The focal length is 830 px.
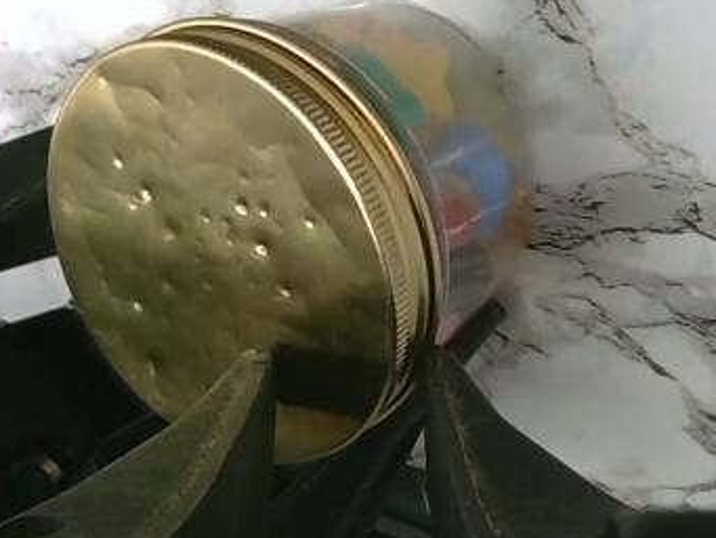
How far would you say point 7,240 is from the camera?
18.4 cm

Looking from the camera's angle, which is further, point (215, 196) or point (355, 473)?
point (355, 473)

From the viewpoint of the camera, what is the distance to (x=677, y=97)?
0.160 metres

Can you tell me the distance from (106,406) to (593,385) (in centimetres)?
12.4

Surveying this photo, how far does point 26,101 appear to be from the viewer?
265mm

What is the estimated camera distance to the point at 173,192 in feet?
0.485

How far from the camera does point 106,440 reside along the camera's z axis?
19.8cm

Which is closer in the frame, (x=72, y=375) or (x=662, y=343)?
(x=662, y=343)

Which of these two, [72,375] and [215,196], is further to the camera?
[72,375]

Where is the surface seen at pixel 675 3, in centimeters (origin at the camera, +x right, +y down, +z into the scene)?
(6.1, -5.1, 15.5)

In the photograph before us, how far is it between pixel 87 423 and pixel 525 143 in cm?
12.3

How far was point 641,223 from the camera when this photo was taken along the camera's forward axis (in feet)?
0.567

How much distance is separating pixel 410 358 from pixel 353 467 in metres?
0.042

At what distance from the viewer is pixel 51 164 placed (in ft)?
0.539

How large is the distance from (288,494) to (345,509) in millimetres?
12

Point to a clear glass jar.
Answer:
(460, 104)

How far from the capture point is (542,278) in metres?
0.190

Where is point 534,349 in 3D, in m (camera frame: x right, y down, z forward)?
(0.043, 0.019, 0.197)
